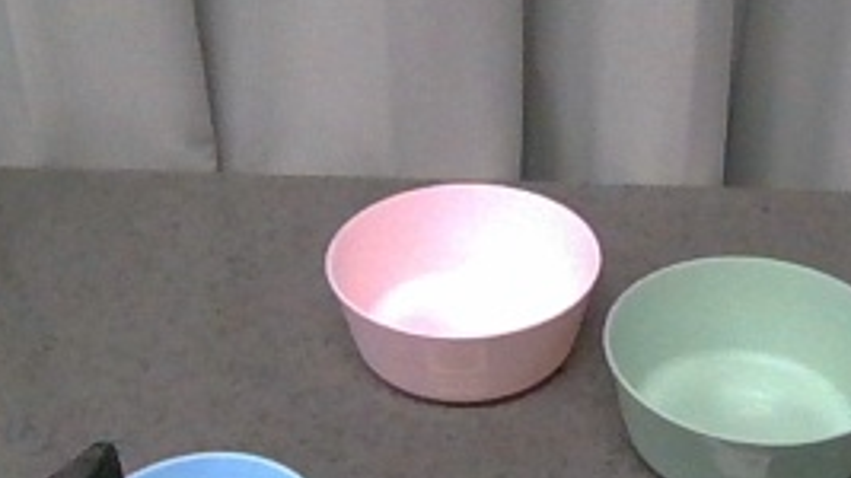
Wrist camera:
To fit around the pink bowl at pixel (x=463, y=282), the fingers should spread 11.2 cm.
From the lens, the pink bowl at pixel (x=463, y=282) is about 61.1 cm away.
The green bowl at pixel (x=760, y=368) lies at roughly 55.0 cm from the camera.
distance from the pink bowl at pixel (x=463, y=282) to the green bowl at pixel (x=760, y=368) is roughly 14.8 cm
